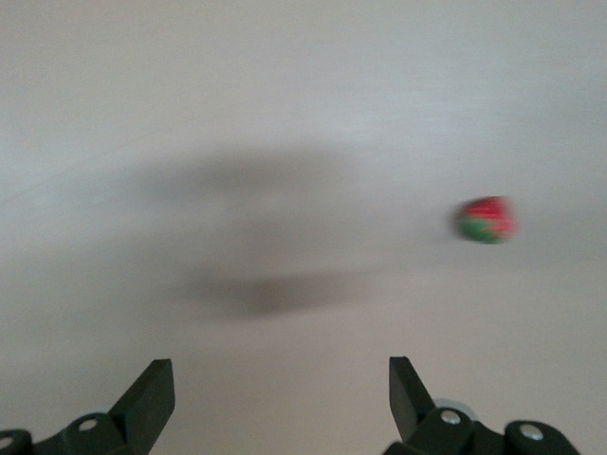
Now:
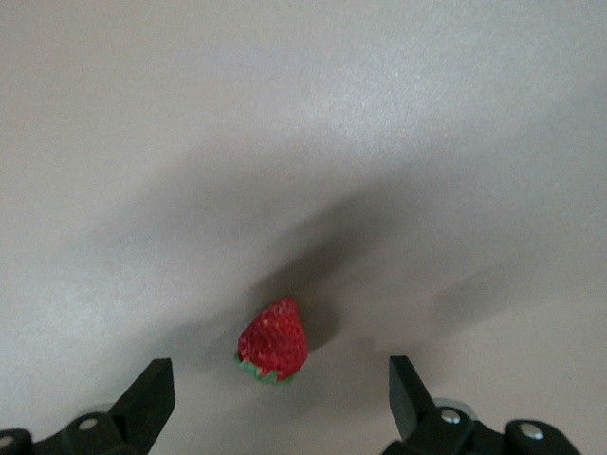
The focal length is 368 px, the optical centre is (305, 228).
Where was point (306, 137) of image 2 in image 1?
[558, 102]
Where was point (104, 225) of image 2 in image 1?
[403, 99]
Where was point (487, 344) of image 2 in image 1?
[591, 269]
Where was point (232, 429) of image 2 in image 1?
[410, 268]
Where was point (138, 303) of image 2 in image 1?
[396, 161]
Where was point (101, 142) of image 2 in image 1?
[431, 46]
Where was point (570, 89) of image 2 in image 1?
out of view
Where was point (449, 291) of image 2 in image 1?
[587, 228]
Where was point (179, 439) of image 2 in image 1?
[370, 263]
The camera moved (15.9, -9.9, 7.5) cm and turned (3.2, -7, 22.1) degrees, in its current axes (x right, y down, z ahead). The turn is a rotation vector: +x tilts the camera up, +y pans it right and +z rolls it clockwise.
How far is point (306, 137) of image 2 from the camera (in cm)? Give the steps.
Same point in image 1: (558, 102)
Lens distortion: small
Without the rotation = (558, 102) rotated by (-3.2, 7, -22.1) degrees = (552, 15)
Shift in x = 552 - 306 = 246 px
Pixels from centre = 552 - 305 = 247 px
Depth = (focal length × move right - pixels from centre × move ahead) / shift = (368 × 15.9 - 247 × 7.5) / 246 = (5851.2 - 1852.5) / 246 = 3998.7 / 246 = 16.3 cm
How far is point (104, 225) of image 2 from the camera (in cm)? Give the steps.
Same point in image 1: (403, 99)
Lens distortion: small
Without the rotation = (403, 99) rotated by (-3.2, 7, -22.1) degrees = (396, 81)
Shift in x = 396 - 104 = 292 px
Pixels from centre = 396 - 305 = 91 px
Depth = (focal length × move right - pixels from centre × move ahead) / shift = (368 × 15.9 - 91 × 7.5) / 292 = (5851.2 - 682.5) / 292 = 5168.7 / 292 = 17.7 cm
